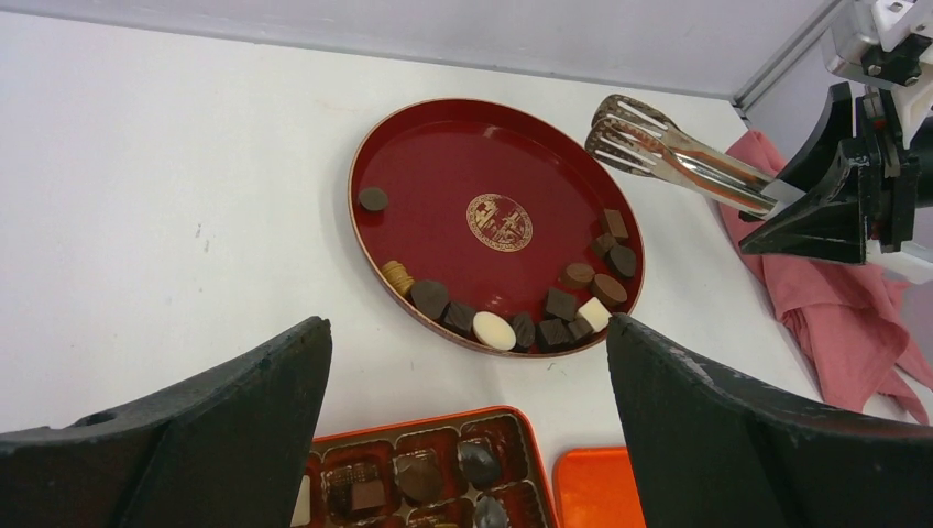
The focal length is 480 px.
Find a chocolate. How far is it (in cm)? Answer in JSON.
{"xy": [429, 294], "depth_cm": 38.5}
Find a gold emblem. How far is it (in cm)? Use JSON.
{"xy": [496, 217], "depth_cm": 47.7}
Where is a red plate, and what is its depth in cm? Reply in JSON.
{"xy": [468, 162], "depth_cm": 50.4}
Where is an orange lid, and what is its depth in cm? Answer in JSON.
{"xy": [594, 477], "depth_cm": 37.0}
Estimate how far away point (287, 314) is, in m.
0.361
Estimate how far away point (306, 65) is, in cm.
50.9
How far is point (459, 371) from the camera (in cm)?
38.3
